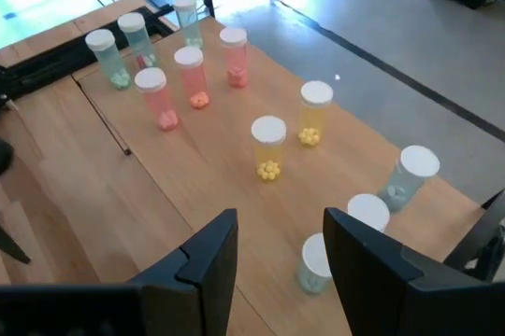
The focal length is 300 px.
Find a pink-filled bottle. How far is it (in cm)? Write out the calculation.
Position in the image: (150, 78)
Edge pixels: (145, 69), (174, 128)
Apparent size = √((174 - 145)² + (128 - 69)²) = 66 px
True size ≈ 6.4 cm
Depth = focal length · true size / apparent size = 300 · 6.4 / 66 = 29.1 cm
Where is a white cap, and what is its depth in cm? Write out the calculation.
Position in the image: (367, 208)
Edge pixels: (351, 199), (388, 219)
Apparent size = √((388 - 351)² + (219 - 199)²) = 42 px
True size ≈ 2.5 cm
Depth = focal length · true size / apparent size = 300 · 2.5 / 42 = 17.9 cm
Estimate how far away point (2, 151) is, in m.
0.274
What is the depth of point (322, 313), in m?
0.217
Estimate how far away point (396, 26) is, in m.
2.098
